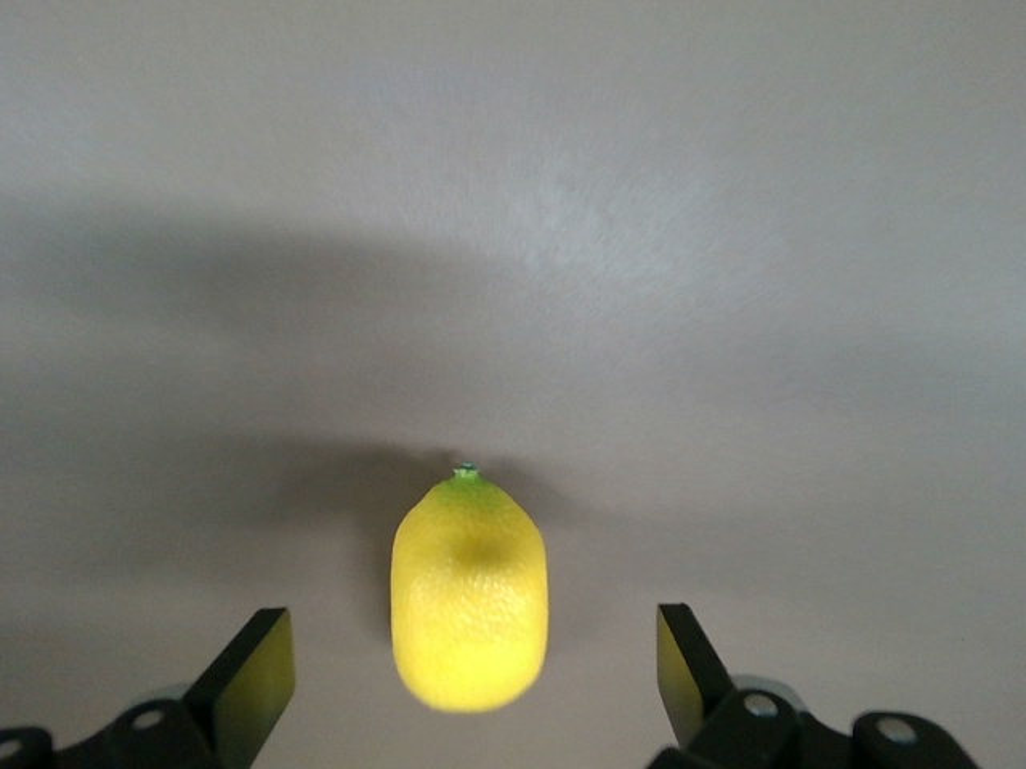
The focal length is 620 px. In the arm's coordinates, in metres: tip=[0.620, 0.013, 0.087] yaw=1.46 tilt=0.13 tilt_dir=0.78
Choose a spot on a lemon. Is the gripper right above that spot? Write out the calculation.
Lemon: at (468, 551)
Where the gripper would land: (471, 553)
Gap right in the image ≈ -0.001 m
Gap up in the image ≈ 0.000 m
Image right, in the arm's axes = (cos(yaw), sin(yaw)) = (cos(1.46), sin(1.46)) = (0.111, 0.994)
Image up, in the arm's axes = (-sin(yaw), cos(yaw)) = (-0.994, 0.111)
Move = gap right * image right + gap up * image up = -0.001 * (0.111, 0.994) + 0.000 * (-0.994, 0.111) = (0.000, -0.001) m
Goal = tip + move = (0.620, 0.013) + (0.000, -0.001) = (0.620, 0.012) m
Distance to move = sqrt(0.000^2 + (-0.001)^2) = 0.001 m
Lined up (within 0.02 m)? 0.001 < 0.02, so yes
